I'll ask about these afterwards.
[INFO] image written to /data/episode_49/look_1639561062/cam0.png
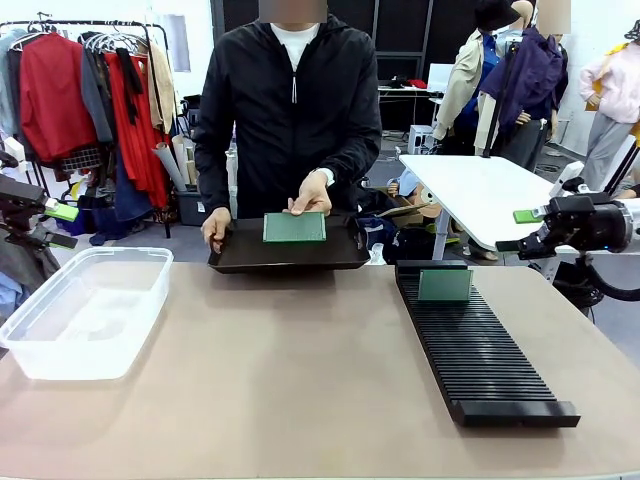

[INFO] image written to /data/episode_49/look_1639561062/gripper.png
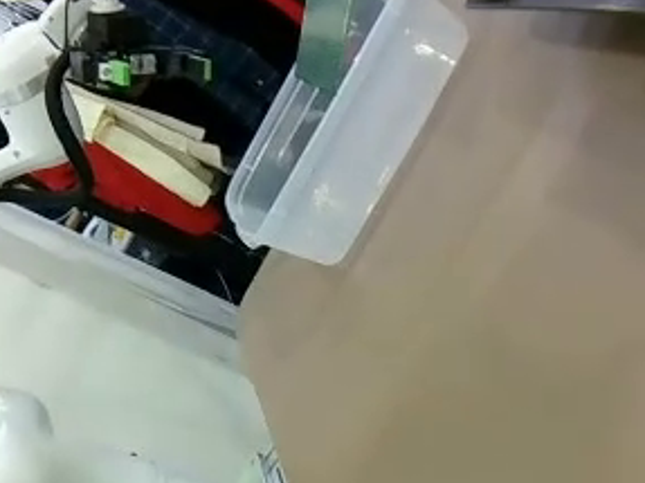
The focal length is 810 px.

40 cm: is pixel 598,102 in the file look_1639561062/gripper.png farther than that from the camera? yes
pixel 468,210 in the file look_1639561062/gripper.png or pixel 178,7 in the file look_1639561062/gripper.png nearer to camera pixel 468,210 in the file look_1639561062/gripper.png
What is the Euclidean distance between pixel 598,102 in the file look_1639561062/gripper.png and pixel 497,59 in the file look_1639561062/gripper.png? around 18.4 cm
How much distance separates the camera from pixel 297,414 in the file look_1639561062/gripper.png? around 77.7 cm
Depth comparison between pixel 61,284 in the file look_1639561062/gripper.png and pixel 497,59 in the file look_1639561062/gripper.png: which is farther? pixel 61,284 in the file look_1639561062/gripper.png
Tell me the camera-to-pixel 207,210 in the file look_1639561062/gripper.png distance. around 217.0 cm
